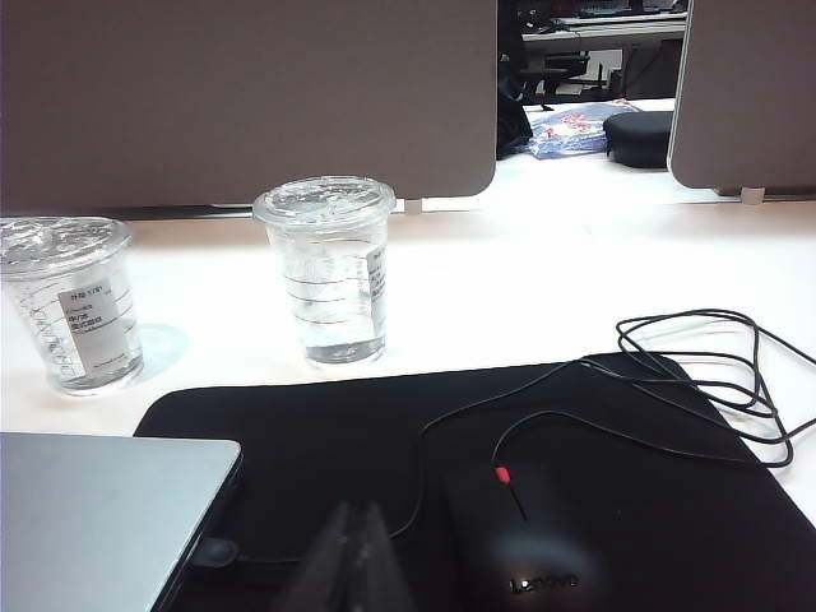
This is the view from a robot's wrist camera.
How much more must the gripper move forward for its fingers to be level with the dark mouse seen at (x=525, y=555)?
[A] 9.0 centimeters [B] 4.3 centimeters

A

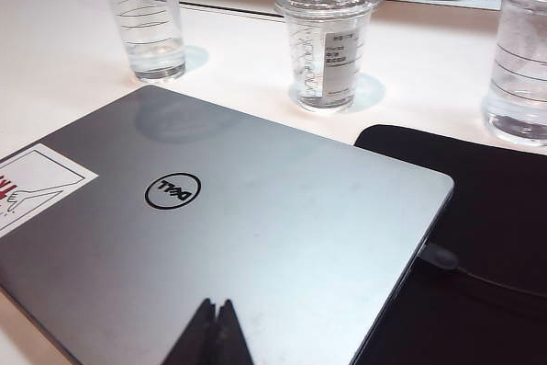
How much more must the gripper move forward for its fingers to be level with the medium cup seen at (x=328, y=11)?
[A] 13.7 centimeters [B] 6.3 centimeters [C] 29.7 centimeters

C

